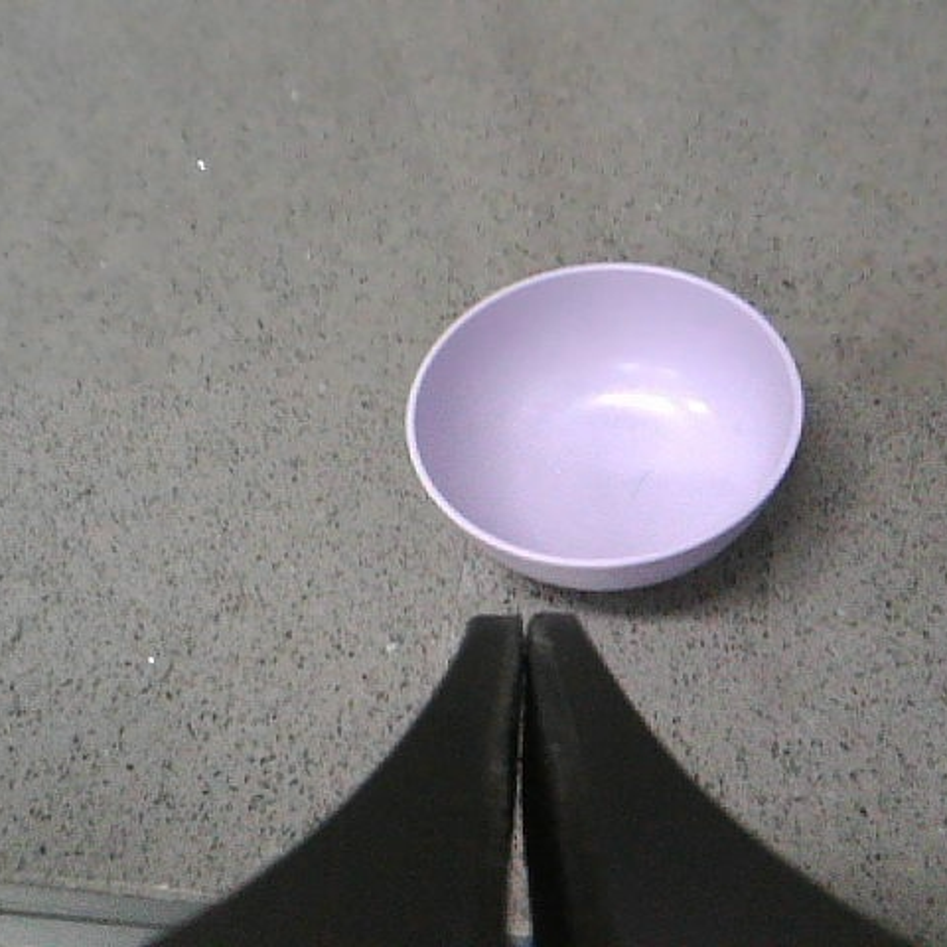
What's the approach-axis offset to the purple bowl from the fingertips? 25.7 cm.
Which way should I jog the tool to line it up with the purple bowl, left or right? Right.
